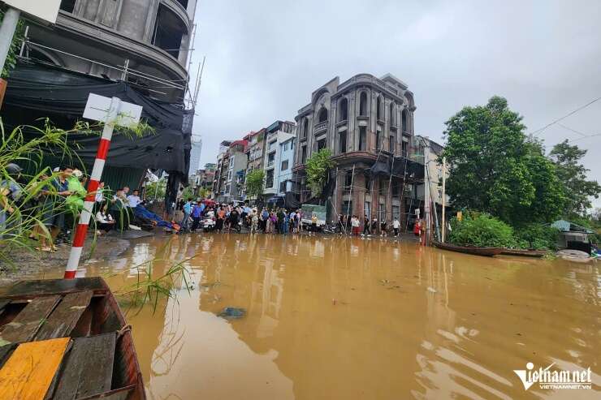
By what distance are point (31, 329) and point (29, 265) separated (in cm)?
381

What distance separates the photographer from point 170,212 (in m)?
12.2

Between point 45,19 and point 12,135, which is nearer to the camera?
point 12,135

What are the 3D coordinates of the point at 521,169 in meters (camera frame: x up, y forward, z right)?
(2.03, 16.72, 14.50)

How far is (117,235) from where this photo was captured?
8.14 m

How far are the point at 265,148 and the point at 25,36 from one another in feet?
94.5

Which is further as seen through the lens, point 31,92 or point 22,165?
point 22,165

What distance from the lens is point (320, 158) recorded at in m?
23.6

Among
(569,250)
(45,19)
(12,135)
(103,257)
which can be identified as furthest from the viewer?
(569,250)

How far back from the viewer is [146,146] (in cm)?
868

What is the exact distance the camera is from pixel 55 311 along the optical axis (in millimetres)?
1560

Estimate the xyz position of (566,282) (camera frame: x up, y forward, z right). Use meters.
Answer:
(-2.04, 6.25, 6.54)

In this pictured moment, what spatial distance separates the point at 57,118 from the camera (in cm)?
777

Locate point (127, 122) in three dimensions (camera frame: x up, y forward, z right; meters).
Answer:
(0.90, 2.94, -1.99)

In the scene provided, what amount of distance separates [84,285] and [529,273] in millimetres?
9822

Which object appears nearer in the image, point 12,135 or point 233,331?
point 12,135

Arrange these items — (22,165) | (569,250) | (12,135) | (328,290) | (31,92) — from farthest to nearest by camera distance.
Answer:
(569,250), (22,165), (31,92), (328,290), (12,135)

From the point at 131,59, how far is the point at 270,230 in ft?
35.6

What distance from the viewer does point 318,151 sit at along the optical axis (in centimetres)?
2662

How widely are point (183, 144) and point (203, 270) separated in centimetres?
694

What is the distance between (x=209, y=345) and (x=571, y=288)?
756cm

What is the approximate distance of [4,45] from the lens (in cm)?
201

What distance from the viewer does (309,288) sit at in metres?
4.00
